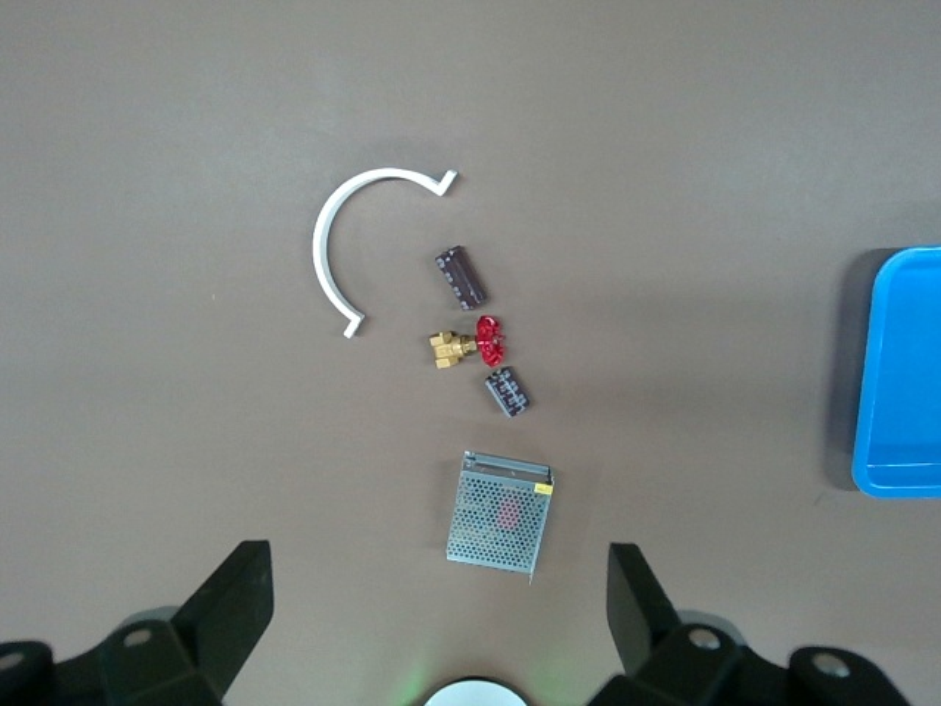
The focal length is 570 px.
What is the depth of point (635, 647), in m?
0.124
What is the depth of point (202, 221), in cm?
59.3
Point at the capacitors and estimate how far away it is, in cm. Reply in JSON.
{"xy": [458, 275], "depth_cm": 57.3}
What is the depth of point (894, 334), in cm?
58.9
